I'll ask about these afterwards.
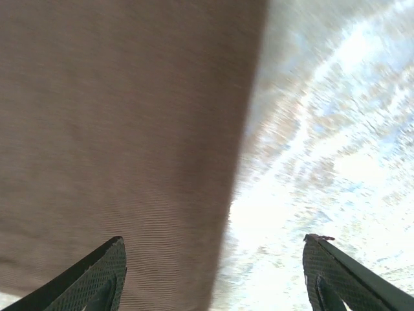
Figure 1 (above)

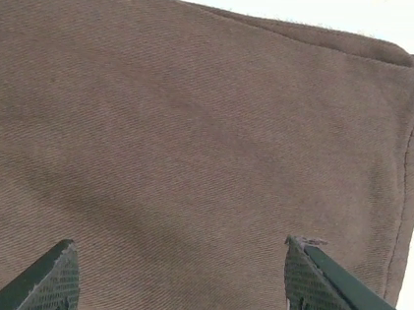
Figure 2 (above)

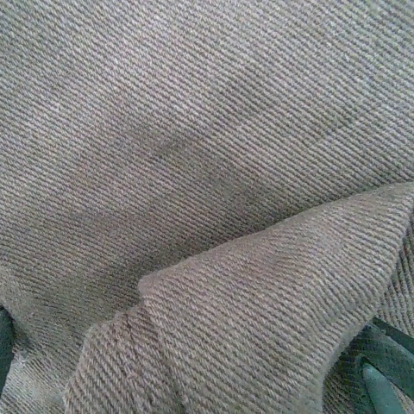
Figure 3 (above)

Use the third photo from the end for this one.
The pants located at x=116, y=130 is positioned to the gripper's left.
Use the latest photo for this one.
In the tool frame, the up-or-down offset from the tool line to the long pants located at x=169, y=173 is 4 cm up.
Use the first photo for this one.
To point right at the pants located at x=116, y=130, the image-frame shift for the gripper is up.
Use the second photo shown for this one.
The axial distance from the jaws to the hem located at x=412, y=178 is 13 cm.
